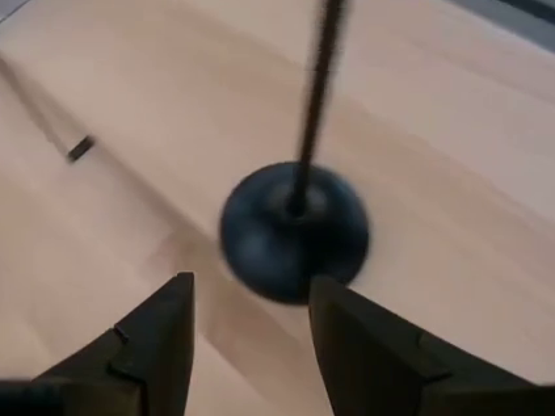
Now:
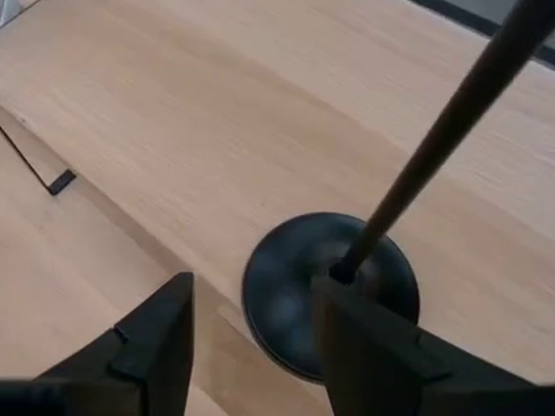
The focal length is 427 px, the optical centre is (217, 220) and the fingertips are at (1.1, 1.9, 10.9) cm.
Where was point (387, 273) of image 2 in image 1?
[342, 213]
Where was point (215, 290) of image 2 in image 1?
[199, 232]
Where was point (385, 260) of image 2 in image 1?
[336, 199]
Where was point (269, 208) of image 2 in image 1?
[247, 160]
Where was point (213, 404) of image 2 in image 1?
[211, 348]
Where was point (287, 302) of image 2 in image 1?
[255, 237]
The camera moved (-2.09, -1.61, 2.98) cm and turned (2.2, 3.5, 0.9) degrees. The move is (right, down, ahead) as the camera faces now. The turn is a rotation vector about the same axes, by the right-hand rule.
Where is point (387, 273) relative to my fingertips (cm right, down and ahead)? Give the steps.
Same point in image 1: (342, 213)
Lens distortion: small
Corrected for the turn = (342, 213) rotated by (-2.2, -3.5, -0.9) degrees = (314, 228)
Disparity in x = 314 - 387 = -73 px
Pixels from centre = 314 - 217 = 97 px
Depth = (focal length * move right - pixels from centre * move ahead) / disparity = (427 * (-2.09) - 97 * 2.98) / (-73) = (-892.43 - 289.06) / (-73) = -1181.49 / (-73) = 16.2 cm
Right of the camera = (x - centre x) * depth / focal length = (387 - 217) * 16.2 / 427 = 6.4 cm
Down from the camera = (y - centre y) * depth / focal length = (273 - 220) * 16.2 / 427 = 2.0 cm
From the fingertips = (right, down, depth) - fingertips = (6.4, 2.0, 16.2) - (1.1, 1.9, 10.9) = (5.3, 0.1, 5.3) cm
Would the fingertips close on that exact spot? no
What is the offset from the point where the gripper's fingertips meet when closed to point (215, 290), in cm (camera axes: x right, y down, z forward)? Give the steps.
Same point in image 1: (199, 232)
Lens distortion: small
Corrected for the turn = (199, 232) rotated by (-2.2, -3.5, -0.9) degrees = (173, 249)
Disparity in x = 173 - 215 = -42 px
Pixels from centre = 173 - 217 = -44 px
Depth = (focal length * move right - pixels from centre * move ahead) / disparity = (427 * (-2.09) - (-44) * 2.98) / (-42) = (-892.43 - (-131.12)) / (-42) = -761.31 / (-42) = 18.1 cm
Right of the camera = (x - centre x) * depth / focal length = (215 - 217) * 18.1 / 427 = -0.1 cm
Down from the camera = (y - centre y) * depth / focal length = (290 - 220) * 18.1 / 427 = 3.0 cm
From the fingertips = (right, down, depth) - fingertips = (-0.1, 3.0, 18.1) - (1.1, 1.9, 10.9) = (-1.2, 1.1, 7.2) cm
Would the fingertips close on that exact spot? no
